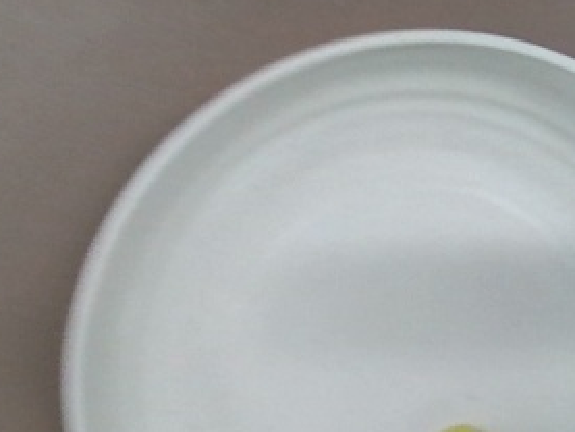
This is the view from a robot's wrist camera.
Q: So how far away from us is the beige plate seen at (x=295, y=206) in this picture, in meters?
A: about 0.232 m
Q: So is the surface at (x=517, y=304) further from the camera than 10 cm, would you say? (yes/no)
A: yes
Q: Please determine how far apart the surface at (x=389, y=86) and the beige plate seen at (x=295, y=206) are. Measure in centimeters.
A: about 4.2 cm
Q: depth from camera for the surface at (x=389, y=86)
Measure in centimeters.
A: about 22.2 cm
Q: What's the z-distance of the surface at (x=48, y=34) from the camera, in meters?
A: about 0.237 m
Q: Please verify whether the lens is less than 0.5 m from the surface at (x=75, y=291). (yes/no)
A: yes
